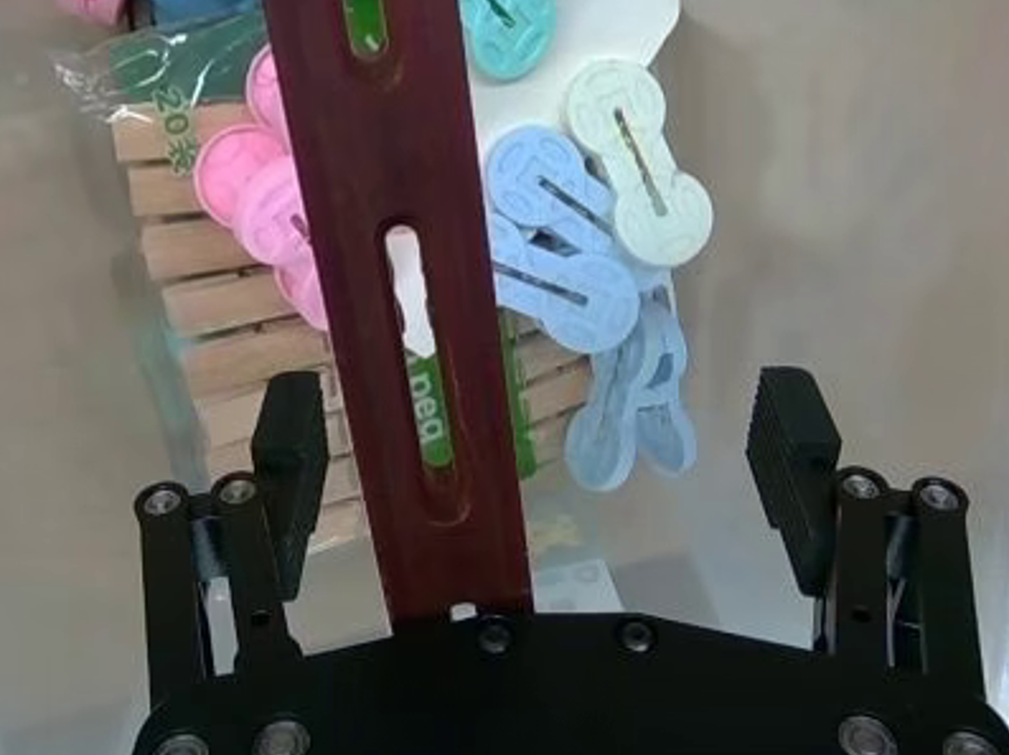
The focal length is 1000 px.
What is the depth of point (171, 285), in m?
0.250
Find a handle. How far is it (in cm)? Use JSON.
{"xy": [352, 69], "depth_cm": 10.7}
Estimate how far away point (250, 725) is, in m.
0.113
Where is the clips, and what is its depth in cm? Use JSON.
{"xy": [552, 222], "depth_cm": 24.6}
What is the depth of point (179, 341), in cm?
25.1
